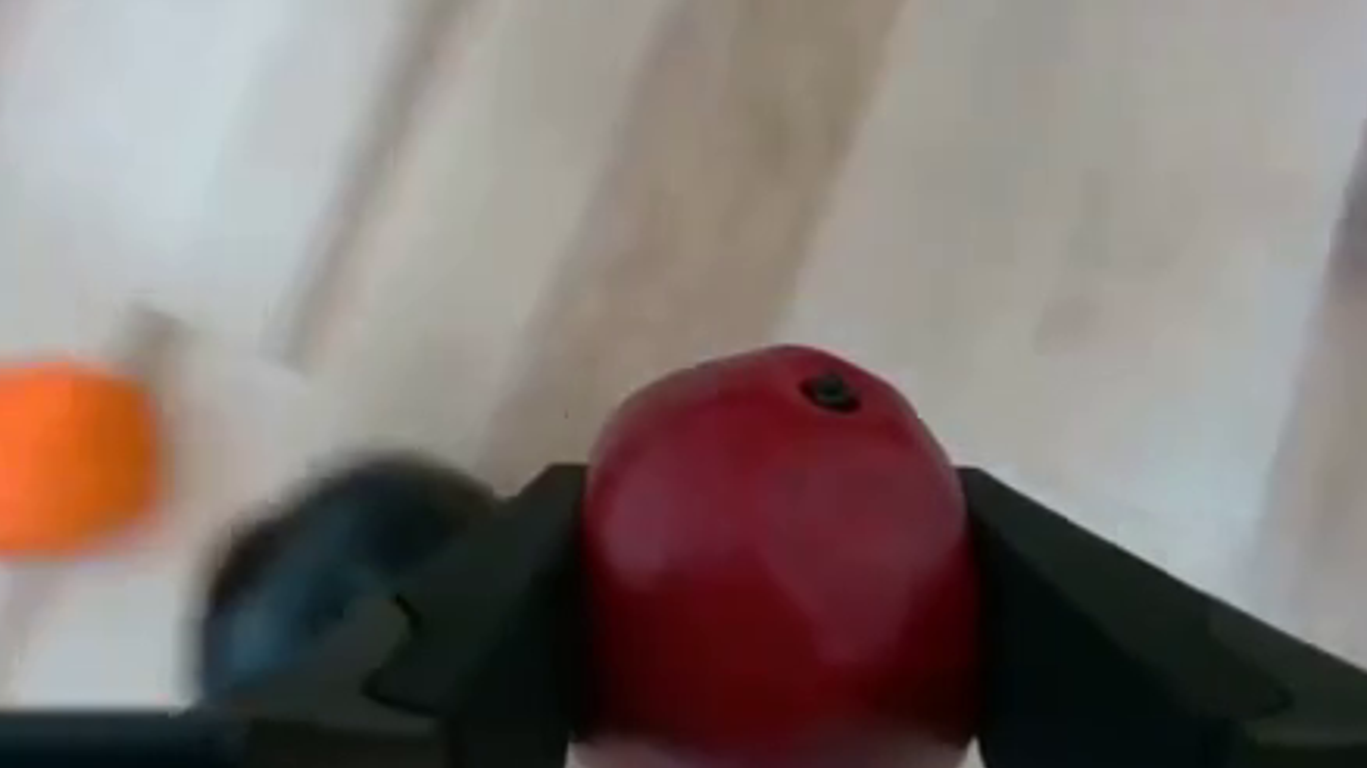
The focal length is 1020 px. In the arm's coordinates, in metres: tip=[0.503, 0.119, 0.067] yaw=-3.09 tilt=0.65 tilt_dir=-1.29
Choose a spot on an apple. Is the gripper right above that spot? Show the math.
Apple: pixel (781, 588)
Where the gripper would land: (767, 508)
Offset right in the picture ≈ 0.004 m
Offset up in the picture ≈ -0.009 m
Picture right, in the arm's axes = (cos(yaw), sin(yaw)) = (cos(-3.09), sin(-3.09)) = (-0.999, -0.052)
Picture up, in the arm's axes = (-sin(yaw), cos(yaw)) = (0.052, -0.999)
Move = offset right × picture right + offset up × picture up = 0.004 × (-0.999, -0.052) + (-0.009) × (0.052, -0.999) = (-0.004, 0.009) m
Target = tip + move = (0.503, 0.119) + (-0.004, 0.009) = (0.499, 0.128) m
Length of the move = √((-0.004)² + 0.009²) = 0.010 m
Lined up (within 0.02 m)? 0.010 < 0.02, so yes
